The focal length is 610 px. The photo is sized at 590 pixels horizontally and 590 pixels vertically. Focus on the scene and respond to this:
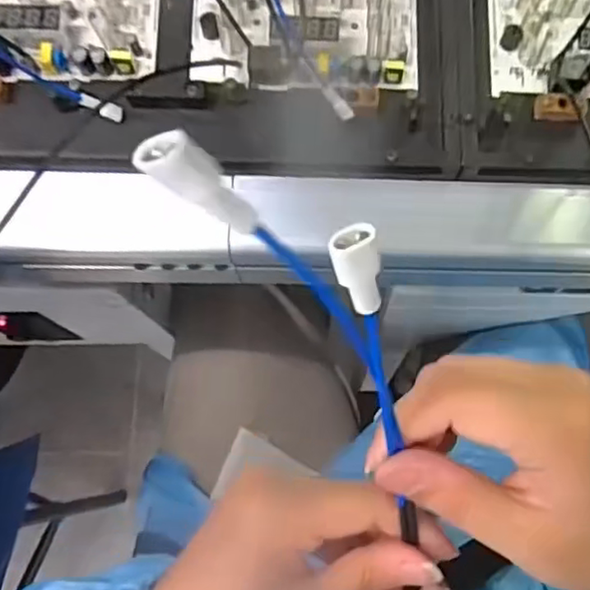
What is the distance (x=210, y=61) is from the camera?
1.298 feet

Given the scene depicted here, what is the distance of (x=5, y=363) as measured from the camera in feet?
2.43

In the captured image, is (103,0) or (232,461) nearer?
(103,0)

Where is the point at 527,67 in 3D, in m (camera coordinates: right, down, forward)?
(0.146, -0.141, 0.382)

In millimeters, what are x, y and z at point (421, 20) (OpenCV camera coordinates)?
(82, -171, 396)

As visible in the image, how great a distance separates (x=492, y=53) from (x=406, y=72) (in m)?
0.06

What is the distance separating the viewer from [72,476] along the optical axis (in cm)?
107.7

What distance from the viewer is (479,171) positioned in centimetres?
36.3

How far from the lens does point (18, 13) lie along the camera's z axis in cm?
38.6

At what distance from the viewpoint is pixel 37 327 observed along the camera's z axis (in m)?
0.58

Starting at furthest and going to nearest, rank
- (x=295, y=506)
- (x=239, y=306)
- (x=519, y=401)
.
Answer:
(x=239, y=306) → (x=295, y=506) → (x=519, y=401)

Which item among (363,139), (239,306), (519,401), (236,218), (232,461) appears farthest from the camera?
(239,306)

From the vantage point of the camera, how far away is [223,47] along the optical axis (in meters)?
0.40

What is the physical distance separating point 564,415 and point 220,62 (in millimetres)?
308

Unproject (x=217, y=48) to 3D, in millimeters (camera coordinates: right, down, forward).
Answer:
(-44, -147, 398)

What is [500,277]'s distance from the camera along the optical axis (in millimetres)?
509

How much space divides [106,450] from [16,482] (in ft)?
1.38

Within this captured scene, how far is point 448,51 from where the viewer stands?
389 millimetres

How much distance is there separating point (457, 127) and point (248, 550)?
27.1 centimetres

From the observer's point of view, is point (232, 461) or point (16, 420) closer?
point (232, 461)

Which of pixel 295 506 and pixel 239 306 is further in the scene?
pixel 239 306

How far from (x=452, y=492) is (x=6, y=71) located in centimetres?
35.6

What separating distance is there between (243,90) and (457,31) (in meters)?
0.14
